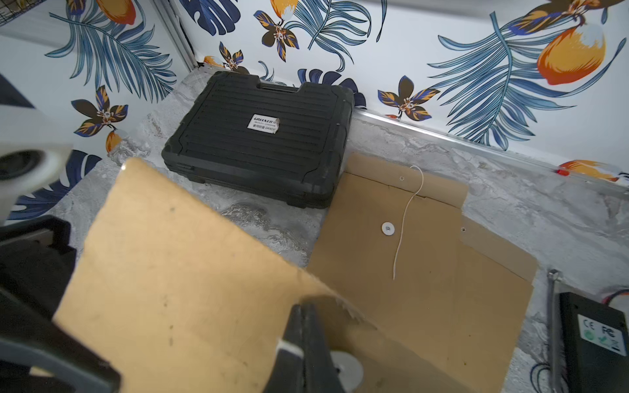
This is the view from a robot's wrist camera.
What's your best estimate of how long the black tool case is? 36.4 cm
Before the grasp: does the black tool case fit within a 20 cm grip aperture? Write 1 for yes and 0 for no. 0
depth of the black tool case 45.5 cm
